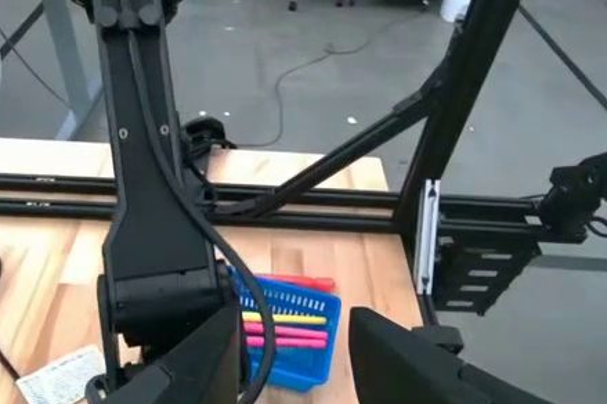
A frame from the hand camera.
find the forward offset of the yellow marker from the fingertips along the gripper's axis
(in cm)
37.9 centimetres
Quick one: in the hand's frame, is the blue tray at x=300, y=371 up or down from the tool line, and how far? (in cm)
down 23.6 centimetres
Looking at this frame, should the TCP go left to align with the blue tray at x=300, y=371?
no
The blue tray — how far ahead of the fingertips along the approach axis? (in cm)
32.4 centimetres
